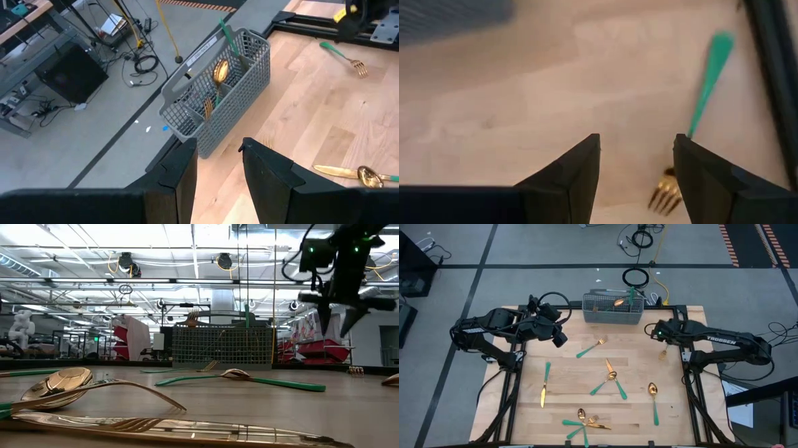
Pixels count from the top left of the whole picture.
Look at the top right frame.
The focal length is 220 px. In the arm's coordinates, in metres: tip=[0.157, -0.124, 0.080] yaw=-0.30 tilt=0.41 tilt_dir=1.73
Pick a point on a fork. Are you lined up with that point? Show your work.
Fork: at (706, 88)
Going straight down, the gripper lands at: (647, 124)
Gap right in the picture ≈ 0.052 m
Gap up in the picture ≈ 0.033 m
Picture right, in the arm's axes = (cos(yaw), sin(yaw)) = (cos(-0.30), sin(-0.30)) = (0.955, -0.296)
Picture up, in the arm's axes = (-sin(yaw), cos(yaw)) = (0.296, 0.955)
Move = gap right × picture right + gap up × picture up = 0.052 × (0.955, -0.296) + 0.033 × (0.296, 0.955) = (0.059, 0.016) m
Goal = tip + move = (0.157, -0.124) + (0.059, 0.016) = (0.216, -0.108) m
Length of the move = √(0.059² + 0.016²) = 0.061 m
Lined up (within 0.02 m)? 0.061 ≥ 0.02, so no
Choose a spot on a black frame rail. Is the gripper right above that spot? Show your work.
Black frame rail: at (777, 82)
Going straight down, the gripper lands at: (647, 124)
Gap right in the picture ≈ 0.106 m
Gap up in the picture ≈ 0.037 m
Picture right, in the arm's axes = (cos(yaw), sin(yaw)) = (cos(-0.30), sin(-0.30)) = (0.955, -0.296)
Picture up, in the arm's axes = (-sin(yaw), cos(yaw)) = (0.296, 0.955)
Move = gap right × picture right + gap up × picture up = 0.106 × (0.955, -0.296) + 0.037 × (0.296, 0.955) = (0.112, 0.004) m
Goal = tip + move = (0.157, -0.124) + (0.112, 0.004) = (0.269, -0.120) m
Length of the move = √(0.112² + 0.004²) = 0.112 m
Lined up (within 0.02 m)? 0.112 ≥ 0.02, so no
